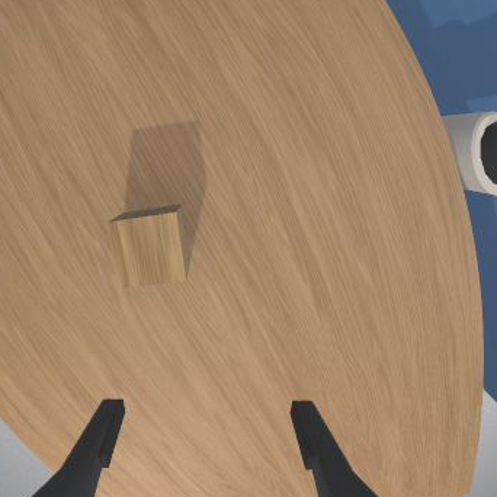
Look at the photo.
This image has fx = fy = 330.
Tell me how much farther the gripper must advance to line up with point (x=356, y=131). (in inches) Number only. 7.4
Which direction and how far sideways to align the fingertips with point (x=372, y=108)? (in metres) right 0.146
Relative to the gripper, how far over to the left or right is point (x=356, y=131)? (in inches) right 5.1
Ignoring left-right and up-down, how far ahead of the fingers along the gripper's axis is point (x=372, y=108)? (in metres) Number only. 0.187
